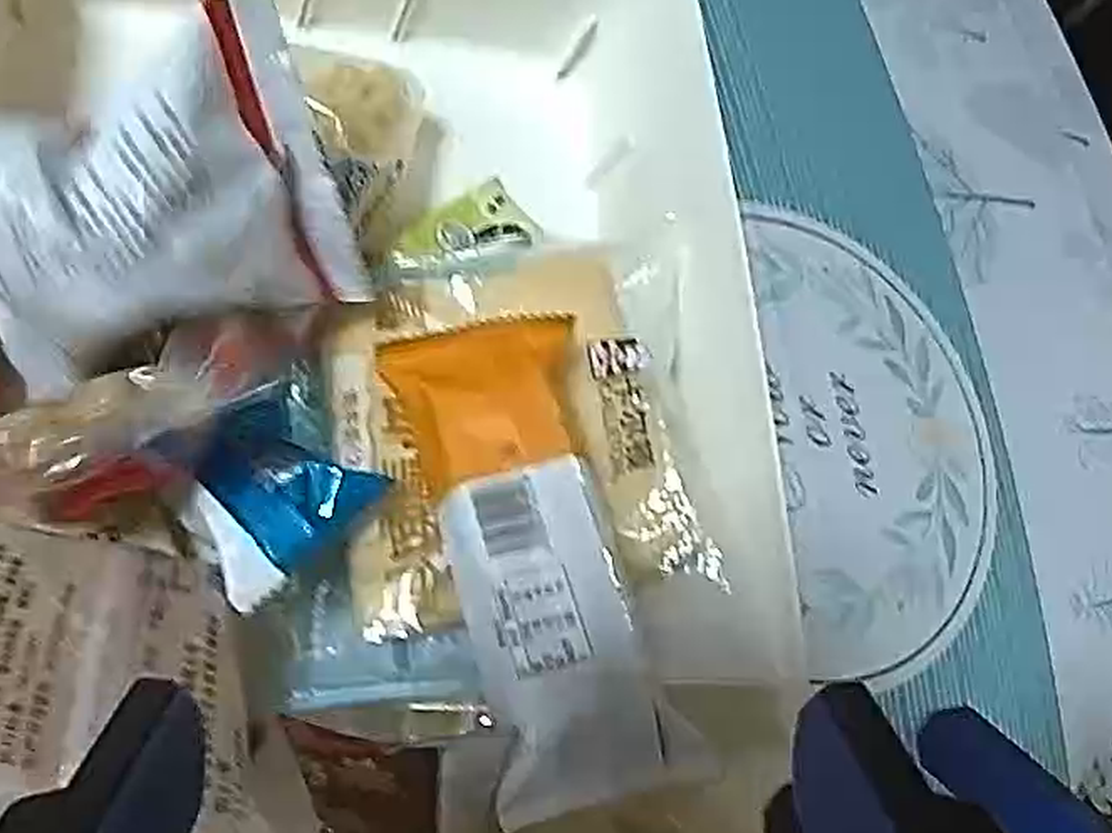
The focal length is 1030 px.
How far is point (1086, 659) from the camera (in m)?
0.41
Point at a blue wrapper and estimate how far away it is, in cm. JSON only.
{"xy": [294, 500], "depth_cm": 26.1}
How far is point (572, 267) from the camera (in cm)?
30.5
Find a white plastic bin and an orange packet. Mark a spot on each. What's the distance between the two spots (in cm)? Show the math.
White plastic bin: pixel (671, 39), depth: about 32.9 cm
Orange packet: pixel (478, 399), depth: about 25.8 cm
Gap in the image plane: about 14.2 cm
Depth gap = 32.9 - 25.8 = 7.1 cm
Total distance = sqrt(gap in the image plane^2 + depth gap^2) = sqrt(14.2^2 + 7.1^2) = 15.9 cm
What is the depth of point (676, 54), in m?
0.33
